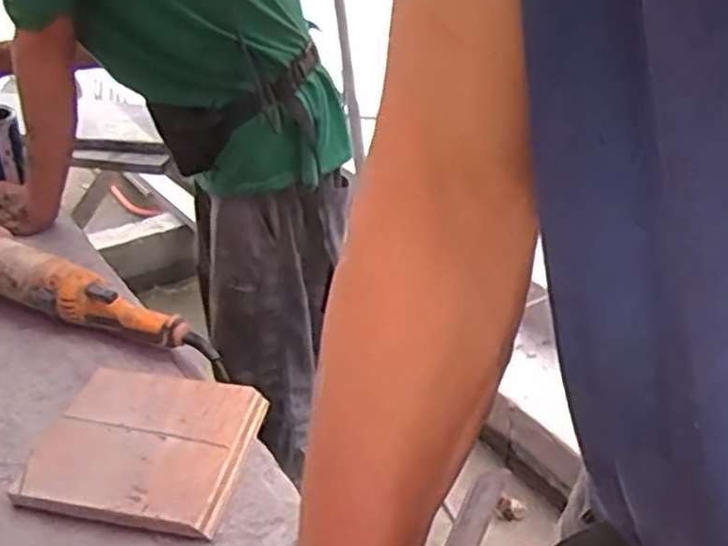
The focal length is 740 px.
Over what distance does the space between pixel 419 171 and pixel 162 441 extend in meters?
0.49

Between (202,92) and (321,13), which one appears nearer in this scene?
(202,92)

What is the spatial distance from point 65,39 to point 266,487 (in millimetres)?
625

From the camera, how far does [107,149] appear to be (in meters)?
1.24

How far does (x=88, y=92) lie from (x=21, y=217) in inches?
13.13

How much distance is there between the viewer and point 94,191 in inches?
83.38

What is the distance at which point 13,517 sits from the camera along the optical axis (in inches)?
24.33

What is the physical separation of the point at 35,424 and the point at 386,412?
56.4 centimetres

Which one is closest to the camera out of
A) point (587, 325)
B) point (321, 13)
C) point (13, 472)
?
point (587, 325)

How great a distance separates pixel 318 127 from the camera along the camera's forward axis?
1.06m

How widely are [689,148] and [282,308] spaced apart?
102.6cm

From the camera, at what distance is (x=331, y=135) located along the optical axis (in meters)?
1.08

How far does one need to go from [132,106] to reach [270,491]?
935mm

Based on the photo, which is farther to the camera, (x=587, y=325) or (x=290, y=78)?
(x=290, y=78)

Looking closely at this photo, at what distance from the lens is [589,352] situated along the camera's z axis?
288mm

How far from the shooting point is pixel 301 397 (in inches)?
49.92

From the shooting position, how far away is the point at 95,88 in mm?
1265

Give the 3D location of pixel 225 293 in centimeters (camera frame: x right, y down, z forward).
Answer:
(-21.1, 3.1, 112.1)

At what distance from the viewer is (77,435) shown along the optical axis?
676mm

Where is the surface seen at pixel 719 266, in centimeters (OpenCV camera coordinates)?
(9.0, -0.2, 18.5)

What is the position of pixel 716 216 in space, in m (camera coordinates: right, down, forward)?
(0.085, -0.014, 0.179)

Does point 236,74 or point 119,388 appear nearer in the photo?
point 119,388

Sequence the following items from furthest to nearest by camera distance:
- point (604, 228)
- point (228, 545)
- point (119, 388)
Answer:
point (119, 388) > point (228, 545) > point (604, 228)
